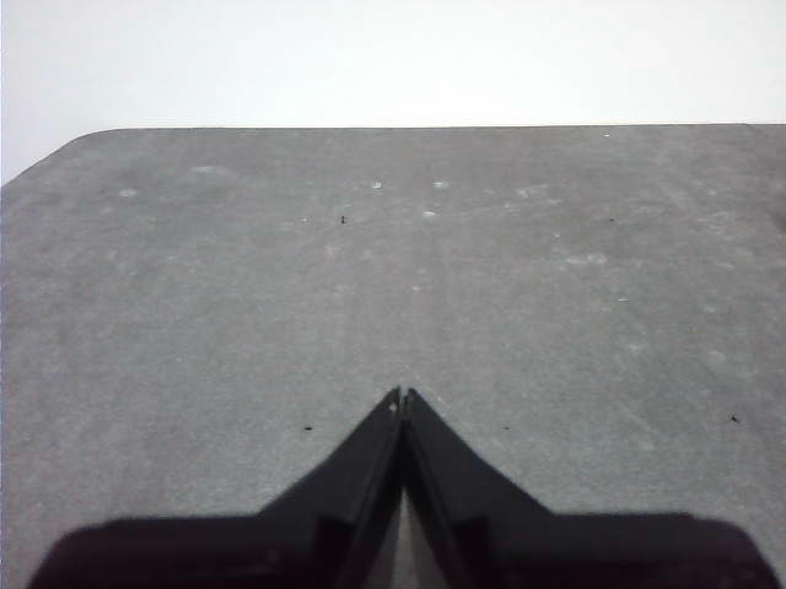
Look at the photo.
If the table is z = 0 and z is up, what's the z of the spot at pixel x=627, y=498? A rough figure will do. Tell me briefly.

Its height is 0 cm.

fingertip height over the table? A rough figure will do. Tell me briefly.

The tips are 11 cm up.

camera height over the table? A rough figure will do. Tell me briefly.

The camera is at 21 cm.

